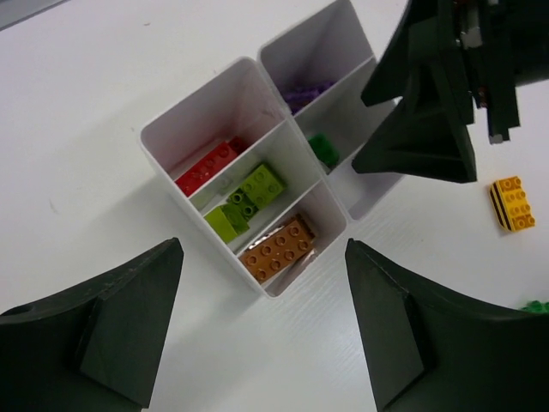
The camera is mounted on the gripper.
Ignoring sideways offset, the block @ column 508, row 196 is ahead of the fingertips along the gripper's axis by 17.4 cm.
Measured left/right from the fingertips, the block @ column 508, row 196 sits 27.7 cm right.
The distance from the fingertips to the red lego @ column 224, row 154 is 17.2 cm.
